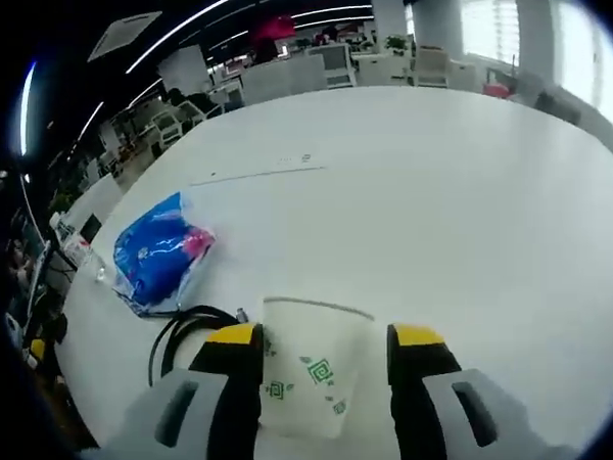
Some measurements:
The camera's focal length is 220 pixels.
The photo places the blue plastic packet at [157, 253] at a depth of 20.0 cm.
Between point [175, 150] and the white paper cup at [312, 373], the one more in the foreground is the white paper cup at [312, 373].
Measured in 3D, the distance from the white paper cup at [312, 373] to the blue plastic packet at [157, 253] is 20.5 cm.
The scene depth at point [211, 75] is 304.8 cm.
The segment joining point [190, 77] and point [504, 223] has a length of 481.2 cm.
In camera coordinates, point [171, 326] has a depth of 19.3 cm.
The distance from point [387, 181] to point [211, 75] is 445.4 cm.
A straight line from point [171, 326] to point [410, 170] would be 38.0 cm long.
